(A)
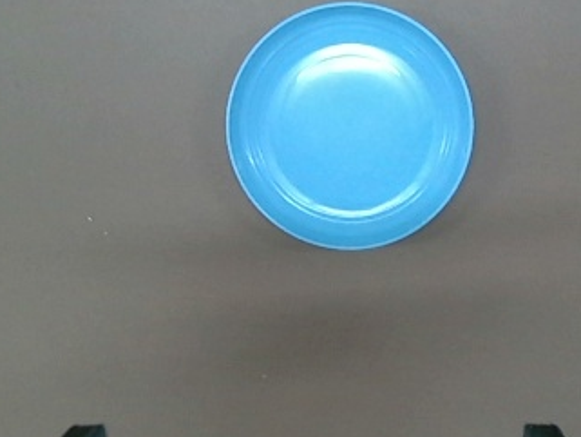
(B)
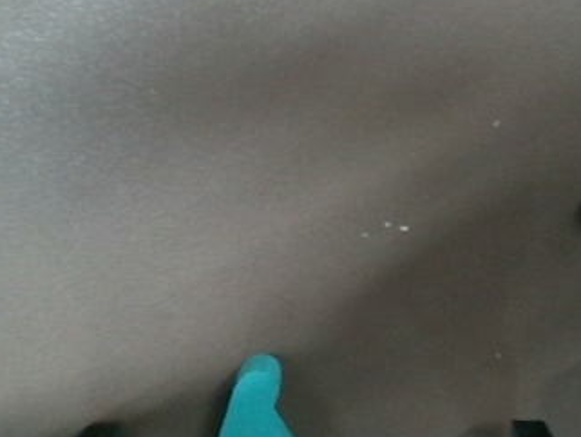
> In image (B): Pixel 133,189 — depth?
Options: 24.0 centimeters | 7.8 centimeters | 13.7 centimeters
13.7 centimeters
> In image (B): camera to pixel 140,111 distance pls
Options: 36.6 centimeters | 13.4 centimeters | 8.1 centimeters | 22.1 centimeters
13.4 centimeters
